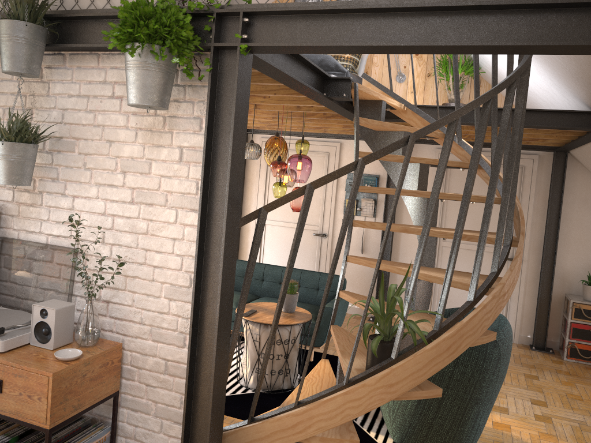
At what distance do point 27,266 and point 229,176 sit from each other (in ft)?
4.24

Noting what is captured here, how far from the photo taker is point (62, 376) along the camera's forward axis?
6.88 feet

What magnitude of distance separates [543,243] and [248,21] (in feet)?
17.1

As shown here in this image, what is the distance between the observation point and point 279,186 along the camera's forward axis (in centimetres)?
450

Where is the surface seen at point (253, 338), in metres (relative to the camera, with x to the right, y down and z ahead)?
(-0.35, 1.14, 4.22)

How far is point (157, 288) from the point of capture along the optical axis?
2.40 metres

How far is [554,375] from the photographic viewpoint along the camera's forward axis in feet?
17.2

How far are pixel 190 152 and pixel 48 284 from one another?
1.04m

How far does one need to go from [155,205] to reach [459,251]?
16.2ft

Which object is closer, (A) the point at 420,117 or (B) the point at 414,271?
(B) the point at 414,271

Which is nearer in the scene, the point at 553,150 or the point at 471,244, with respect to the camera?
the point at 553,150

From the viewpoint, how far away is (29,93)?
104 inches

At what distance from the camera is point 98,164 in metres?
2.50

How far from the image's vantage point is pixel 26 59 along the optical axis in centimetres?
237

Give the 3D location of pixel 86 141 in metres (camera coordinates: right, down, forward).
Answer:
(-1.03, -0.29, 2.53)

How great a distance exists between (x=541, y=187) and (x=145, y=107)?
5.34m

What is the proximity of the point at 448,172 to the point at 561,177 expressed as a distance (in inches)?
50.3

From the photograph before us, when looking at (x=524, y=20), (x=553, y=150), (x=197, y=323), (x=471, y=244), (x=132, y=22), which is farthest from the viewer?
(x=471, y=244)

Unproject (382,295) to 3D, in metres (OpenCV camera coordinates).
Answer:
(0.43, 0.47, 2.51)

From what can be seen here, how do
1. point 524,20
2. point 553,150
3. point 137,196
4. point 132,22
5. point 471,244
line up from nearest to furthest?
point 524,20
point 132,22
point 137,196
point 553,150
point 471,244

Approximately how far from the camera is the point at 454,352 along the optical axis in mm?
2403

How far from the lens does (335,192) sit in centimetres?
697

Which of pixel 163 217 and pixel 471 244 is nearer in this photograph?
pixel 163 217
